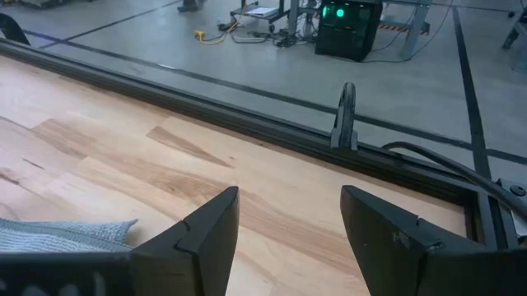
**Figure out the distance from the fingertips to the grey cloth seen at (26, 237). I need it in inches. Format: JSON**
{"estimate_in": 7.2}

